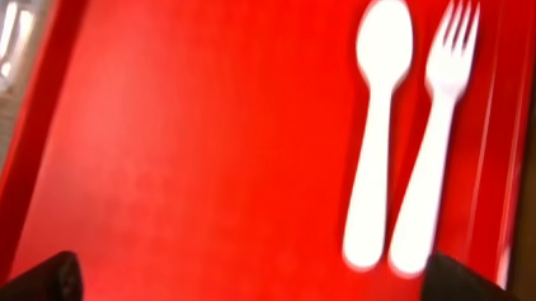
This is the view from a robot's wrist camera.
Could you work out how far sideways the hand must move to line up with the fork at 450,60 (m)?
For the fingers to line up with the fork at 450,60, the hand should shift 0.118 metres to the right.
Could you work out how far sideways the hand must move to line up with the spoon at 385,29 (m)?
For the fingers to line up with the spoon at 385,29, the hand should shift 0.080 metres to the right.
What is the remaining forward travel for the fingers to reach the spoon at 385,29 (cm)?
For the fingertips to be even with the spoon at 385,29, the arm must advance 18.0 centimetres.
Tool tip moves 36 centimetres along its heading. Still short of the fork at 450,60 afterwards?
No.
